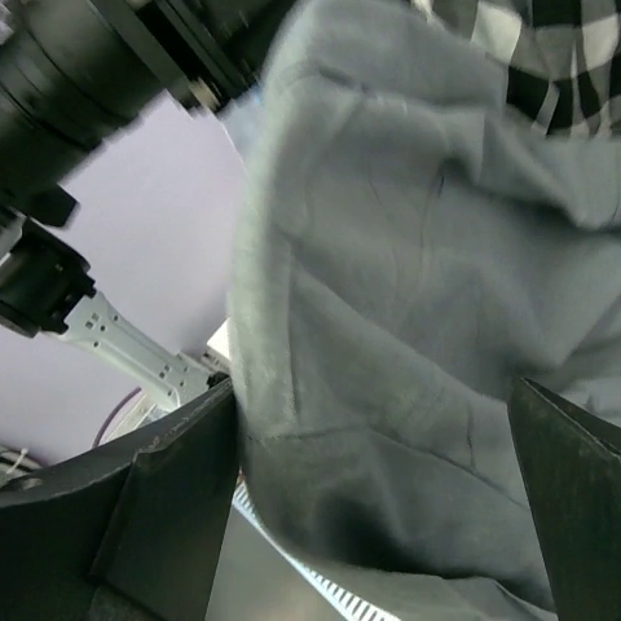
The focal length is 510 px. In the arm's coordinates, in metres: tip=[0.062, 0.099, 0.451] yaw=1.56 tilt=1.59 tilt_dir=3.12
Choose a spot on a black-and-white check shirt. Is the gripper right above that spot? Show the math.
Black-and-white check shirt: pixel (593, 64)
Where the gripper would land: (378, 382)
Error right in the picture: about 0.141 m
Error up in the picture: about 0.365 m
Picture right, in the arm's axes = (cos(yaw), sin(yaw)) = (cos(1.56), sin(1.56)) = (0.011, 1.000)
Picture up, in the arm's axes = (-sin(yaw), cos(yaw)) = (-1.000, 0.011)
Move = error right * picture right + error up * picture up = 0.141 * (0.011, 1.000) + 0.365 * (-1.000, 0.011) = (-0.363, 0.145) m
Goal = tip + move = (0.062, 0.099) + (-0.363, 0.145) = (-0.301, 0.244) m
Length of the move = sqrt((-0.363)^2 + 0.145^2) = 0.391 m
Lined up (within 0.02 m)? 0.391 >= 0.02, so no
